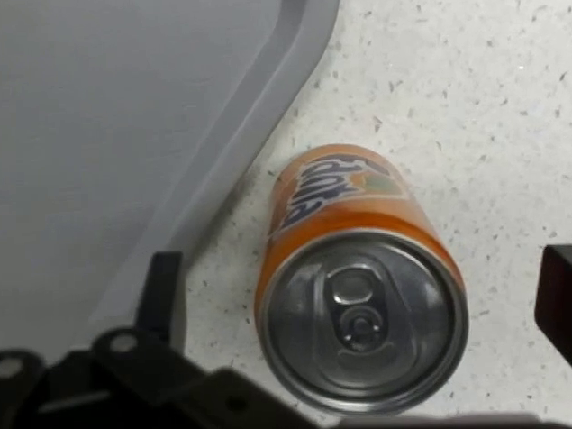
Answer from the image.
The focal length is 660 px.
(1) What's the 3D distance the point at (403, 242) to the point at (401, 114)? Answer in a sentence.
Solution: The distance separating the point at (403, 242) and the point at (401, 114) is roughly 0.105 m.
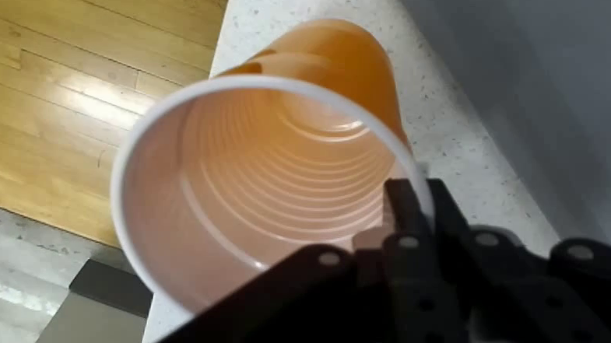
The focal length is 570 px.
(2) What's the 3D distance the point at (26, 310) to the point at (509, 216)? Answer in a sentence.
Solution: The distance separating the point at (26, 310) and the point at (509, 216) is roughly 1.886 m.
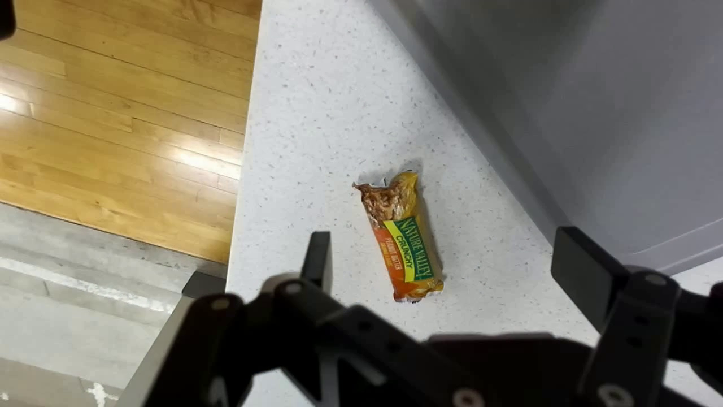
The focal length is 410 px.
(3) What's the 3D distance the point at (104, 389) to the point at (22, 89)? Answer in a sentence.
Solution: The distance separating the point at (104, 389) and the point at (22, 89) is roughly 1.686 m.
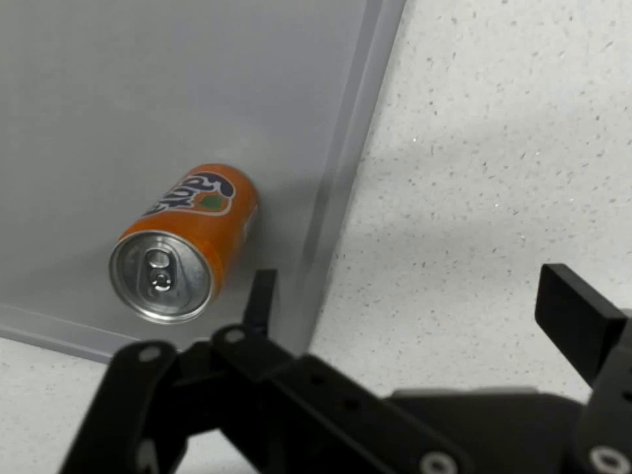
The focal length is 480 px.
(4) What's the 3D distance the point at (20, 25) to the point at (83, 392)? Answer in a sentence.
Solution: The distance separating the point at (20, 25) and the point at (83, 392) is roughly 0.305 m.
